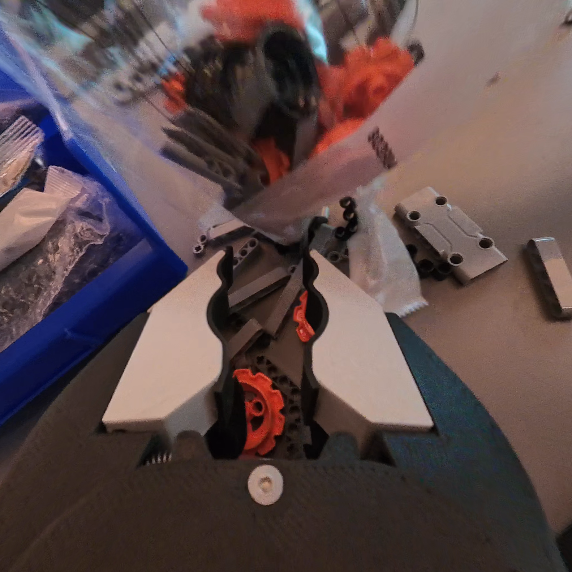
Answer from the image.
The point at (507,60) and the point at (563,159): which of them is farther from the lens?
The point at (563,159).

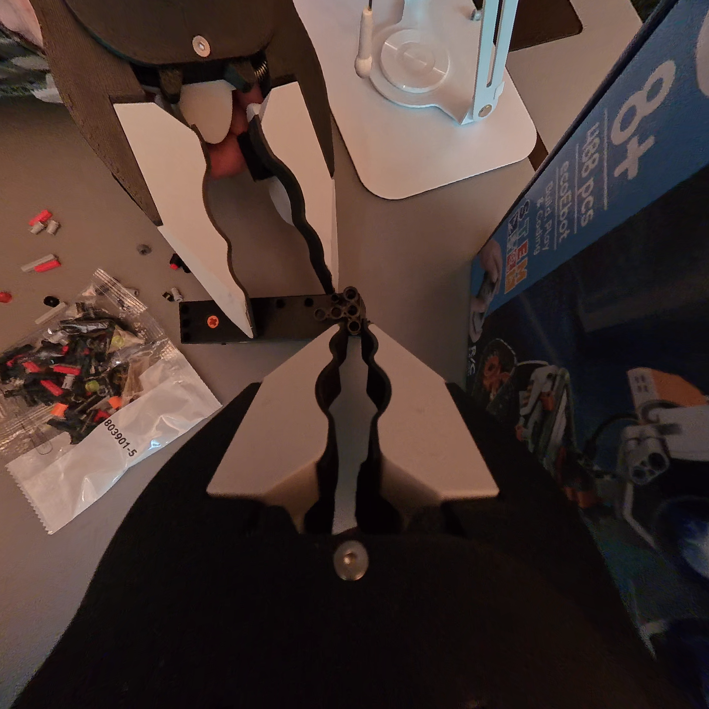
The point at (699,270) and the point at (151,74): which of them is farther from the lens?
The point at (151,74).

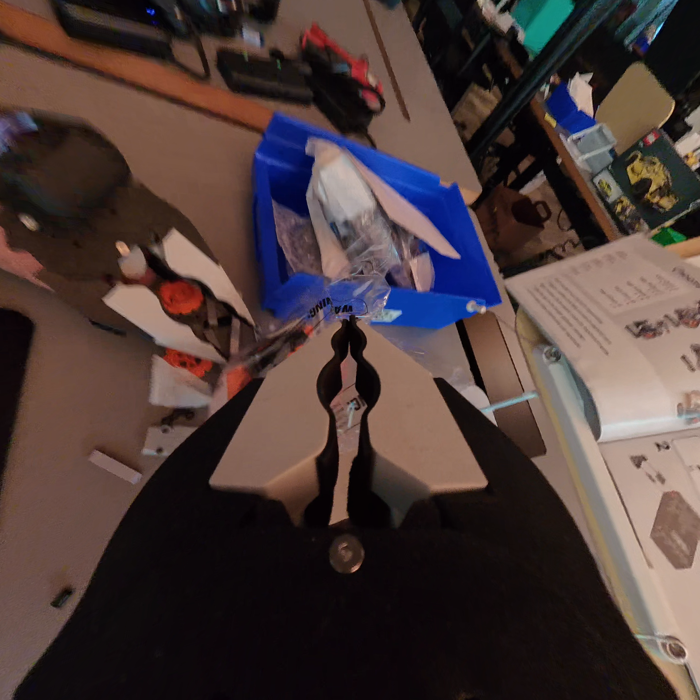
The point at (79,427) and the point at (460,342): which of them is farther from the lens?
The point at (460,342).

